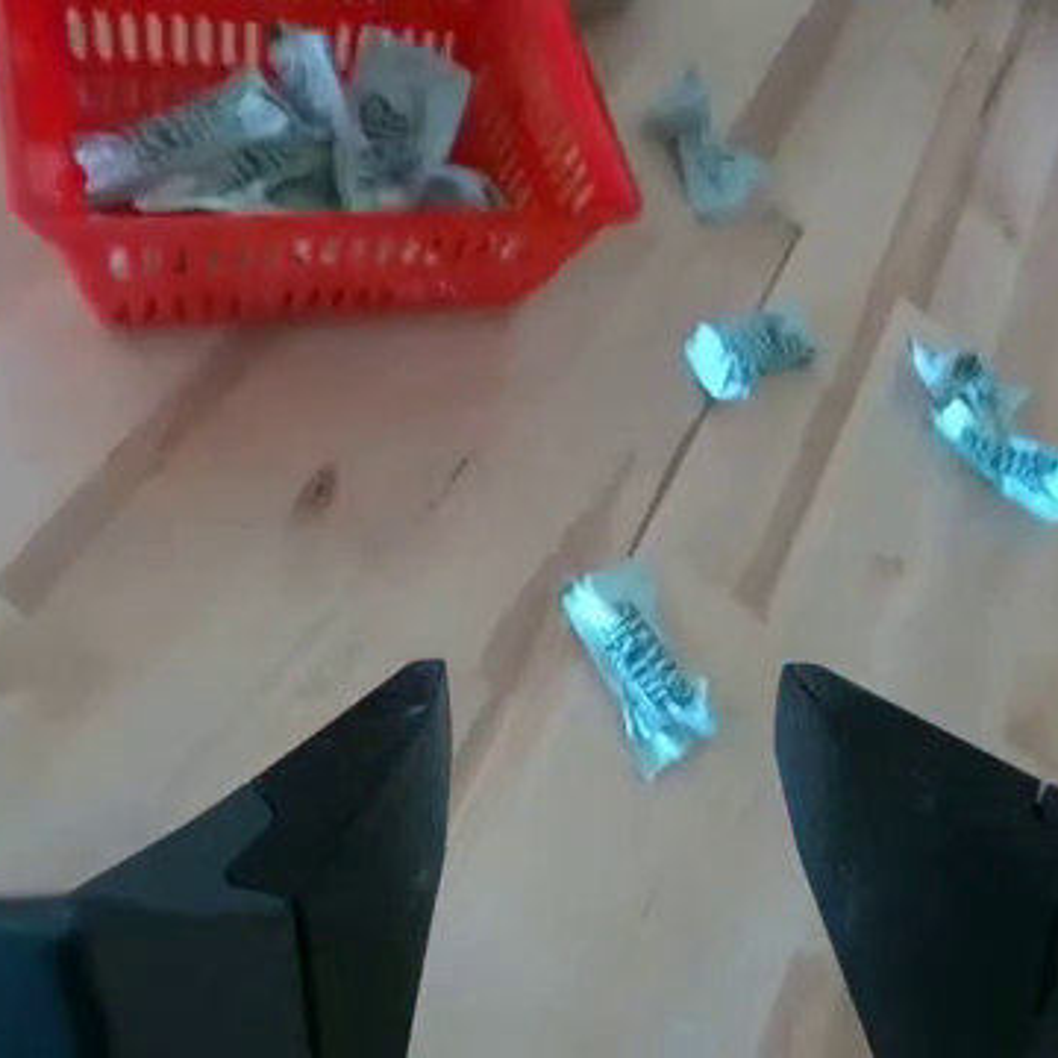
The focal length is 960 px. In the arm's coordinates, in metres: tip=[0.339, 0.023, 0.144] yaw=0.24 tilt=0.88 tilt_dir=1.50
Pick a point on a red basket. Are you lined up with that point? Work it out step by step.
Red basket: pixel (101, 60)
Where the gripper would land if lowered straight down: (372, 870)
Offset right in the image ≈ -0.102 m
Offset up in the image ≈ 0.218 m
Image right, in the arm's axes = (cos(yaw), sin(yaw)) = (cos(0.24), sin(0.24)) = (0.971, 0.238)
Image up, in the arm's axes = (-sin(yaw), cos(yaw)) = (-0.238, 0.971)
Move = offset right · image right + offset up · image up = -0.102 · (0.971, 0.238) + 0.218 · (-0.238, 0.971) = (-0.151, 0.187) m
New position = tip + move = (0.339, 0.023) + (-0.151, 0.187) = (0.188, 0.210) m
Length of the move = √((-0.151)² + 0.187²) = 0.240 m
Lined up (within 0.02 m)? 0.240 ≥ 0.02, so no
